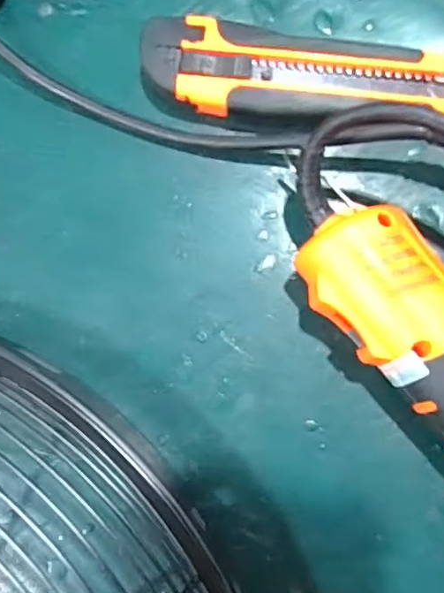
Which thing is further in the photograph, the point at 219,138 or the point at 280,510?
the point at 219,138

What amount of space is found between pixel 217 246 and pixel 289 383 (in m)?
0.071

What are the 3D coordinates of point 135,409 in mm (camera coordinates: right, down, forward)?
(-40, 52, 237)

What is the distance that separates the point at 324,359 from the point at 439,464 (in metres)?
0.065

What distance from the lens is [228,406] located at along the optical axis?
23.6 cm

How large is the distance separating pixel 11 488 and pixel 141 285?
113 mm

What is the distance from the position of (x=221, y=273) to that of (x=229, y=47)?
0.101 meters

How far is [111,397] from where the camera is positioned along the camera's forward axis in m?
0.238

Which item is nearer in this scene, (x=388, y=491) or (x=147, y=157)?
(x=388, y=491)

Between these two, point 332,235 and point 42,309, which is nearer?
point 332,235

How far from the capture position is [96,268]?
0.805ft

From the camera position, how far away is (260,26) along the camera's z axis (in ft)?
0.847

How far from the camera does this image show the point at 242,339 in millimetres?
241

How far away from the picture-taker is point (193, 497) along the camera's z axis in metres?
0.230

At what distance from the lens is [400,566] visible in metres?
0.221

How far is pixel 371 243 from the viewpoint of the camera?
205 mm

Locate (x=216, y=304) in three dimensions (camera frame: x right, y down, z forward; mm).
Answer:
(-3, 4, 243)

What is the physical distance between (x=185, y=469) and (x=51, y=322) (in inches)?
3.67

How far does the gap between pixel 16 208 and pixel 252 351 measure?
13.3 cm

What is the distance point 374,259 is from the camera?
0.205 meters

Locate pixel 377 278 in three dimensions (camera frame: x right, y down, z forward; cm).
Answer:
(5.8, -0.6, 20.4)
